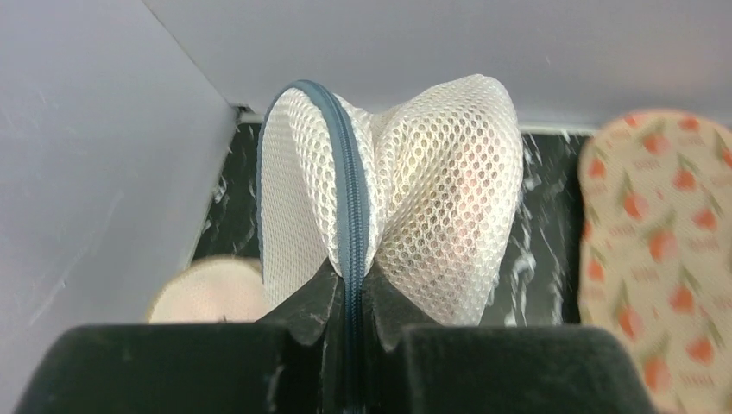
(1) Which sits closer to the camera, point (71, 190) or point (318, 178), in this frame?
Solution: point (318, 178)
(2) How far off is point (101, 73) from whoever took this picture? Answer in millimetres.
Solution: 407mm
(3) State how much farther from the camera point (197, 158) is than point (141, 282). Answer in millimetres.
Solution: 75mm
(4) Estimate how far point (141, 282) lies from point (71, 190) in the physical scene. Answer in millimetres.
Solution: 153mm
(5) Distance from point (197, 158) to point (318, 178)? Answer in millimetres.
Solution: 503mm
(6) What's the camera's distance to point (54, 172)? Answer in millimetres.
Solution: 372mm
